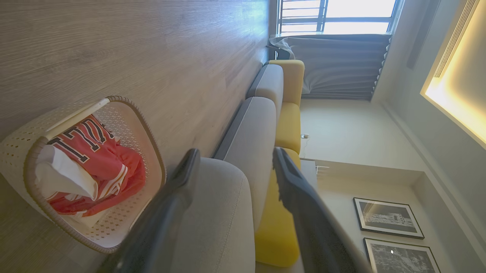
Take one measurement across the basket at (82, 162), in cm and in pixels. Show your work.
Physical size ≈ 22.4 cm
Edge pixels: (44, 215), (130, 100)
Apparent size = √((130 − 44)² + (215 − 100)²) = 144 px
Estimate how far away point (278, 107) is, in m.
2.06
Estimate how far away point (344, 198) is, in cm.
216.6
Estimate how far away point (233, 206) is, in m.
0.59
